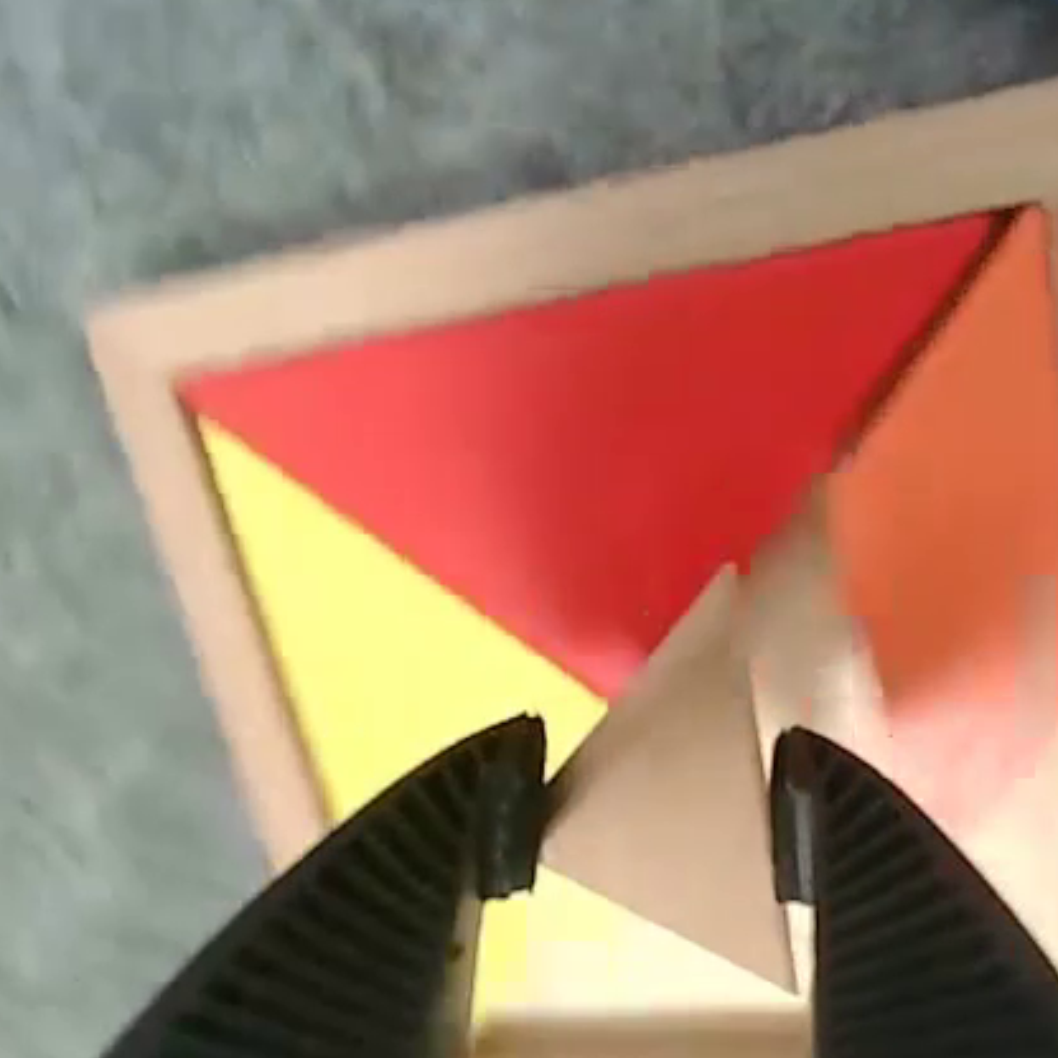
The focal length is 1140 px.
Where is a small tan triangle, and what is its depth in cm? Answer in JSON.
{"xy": [685, 703], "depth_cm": 11.7}
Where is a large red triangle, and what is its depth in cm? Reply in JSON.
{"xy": [573, 459], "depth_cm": 13.3}
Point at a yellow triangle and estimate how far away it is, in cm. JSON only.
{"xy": [390, 665], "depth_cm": 15.5}
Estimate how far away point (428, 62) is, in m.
0.13
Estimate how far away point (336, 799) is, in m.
0.17
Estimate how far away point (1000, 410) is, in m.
0.12
